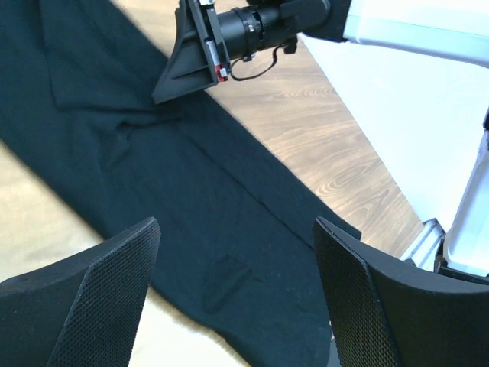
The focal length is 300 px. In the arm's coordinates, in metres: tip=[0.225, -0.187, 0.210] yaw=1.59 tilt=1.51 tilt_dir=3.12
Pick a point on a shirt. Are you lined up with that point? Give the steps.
Shirt: at (191, 192)
Spot straight below the gripper: (133, 303)
Offset right in the picture ≈ 0.044 m
Offset up in the picture ≈ 0.142 m
Picture right, in the arm's axes = (cos(yaw), sin(yaw)) = (cos(1.59), sin(1.59)) = (-0.019, 1.000)
Picture up, in the arm's axes = (-sin(yaw), cos(yaw)) = (-1.000, -0.019)
Move = offset right × picture right + offset up × picture up = 0.044 × (-0.019, 1.000) + 0.142 × (-1.000, -0.019) = (-0.143, 0.041) m
Target = tip + move = (0.225, -0.187) + (-0.143, 0.041) = (0.082, -0.146) m
Distance to move = √((-0.143)² + 0.041²) = 0.149 m
Lined up (within 0.02 m)? 0.149 ≥ 0.02, so no
